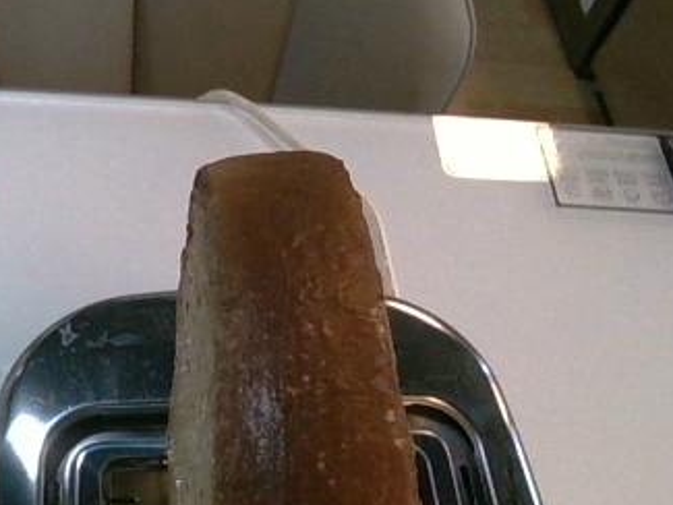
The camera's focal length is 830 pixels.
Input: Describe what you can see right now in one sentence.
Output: A long piece of brown-crusted bread stands over a shiny metal appliance that looks like a toaster, on a white table with a pale cord behind it and a chair beyond.
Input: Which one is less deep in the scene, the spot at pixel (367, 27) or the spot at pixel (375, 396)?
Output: The spot at pixel (375, 396)
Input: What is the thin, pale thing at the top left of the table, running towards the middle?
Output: A white cord
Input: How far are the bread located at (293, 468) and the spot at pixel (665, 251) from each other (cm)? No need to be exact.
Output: Roughly 55 cm
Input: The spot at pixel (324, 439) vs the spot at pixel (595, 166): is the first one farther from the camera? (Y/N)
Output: N
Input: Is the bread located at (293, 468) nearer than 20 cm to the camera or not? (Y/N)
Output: Y
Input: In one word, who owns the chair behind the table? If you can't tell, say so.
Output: Unknown
